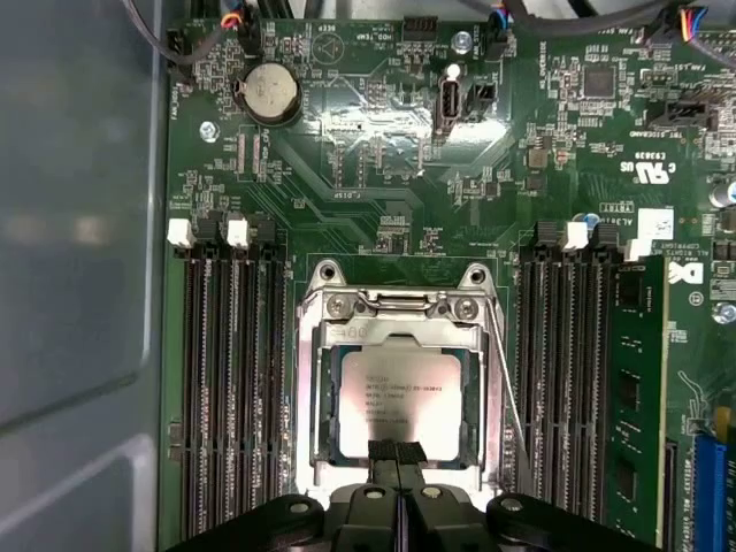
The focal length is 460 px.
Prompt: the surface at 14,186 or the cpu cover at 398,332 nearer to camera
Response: Looks like the surface at 14,186.

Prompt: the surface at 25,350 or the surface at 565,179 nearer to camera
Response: Looks like the surface at 25,350.

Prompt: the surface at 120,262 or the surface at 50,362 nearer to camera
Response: Looks like the surface at 50,362.

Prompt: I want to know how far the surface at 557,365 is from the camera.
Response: The camera is 166 mm from the surface at 557,365.

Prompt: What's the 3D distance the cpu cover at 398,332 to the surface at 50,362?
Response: About 105 mm apart.

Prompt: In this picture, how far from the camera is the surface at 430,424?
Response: Roughly 162 mm.

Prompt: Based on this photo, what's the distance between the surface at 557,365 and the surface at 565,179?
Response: Roughly 69 mm.

